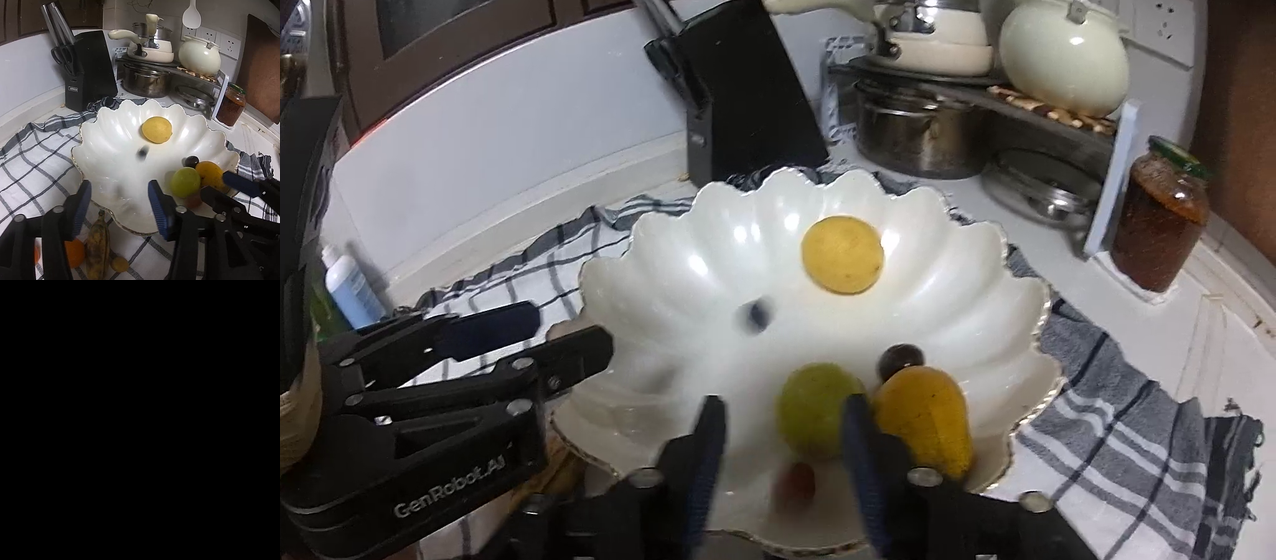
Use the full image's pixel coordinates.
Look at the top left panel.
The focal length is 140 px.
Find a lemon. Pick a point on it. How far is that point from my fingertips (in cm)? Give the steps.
Where the fingertips would meet: at (119, 183), depth ≈ 13.1 cm
Lemon: at (157, 129), depth ≈ 26.0 cm
Ahead = object depth - fingertip depth = 26.0 - 13.1 = 12.9 cm
Right of the fingertips ≈ 7.2 cm
Down from the fingertips ≈ -6.9 cm
Total distance = √(ahead² + right² + down²) = √(12.9² + 7.2² + (-6.9)²) = 16.3 cm
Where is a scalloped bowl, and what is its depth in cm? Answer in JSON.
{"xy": [201, 129], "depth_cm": 27.3}
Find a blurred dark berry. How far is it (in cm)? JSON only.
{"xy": [142, 152], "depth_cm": 27.5}
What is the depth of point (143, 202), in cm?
20.0
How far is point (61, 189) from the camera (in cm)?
21.4
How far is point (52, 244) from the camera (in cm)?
4.7
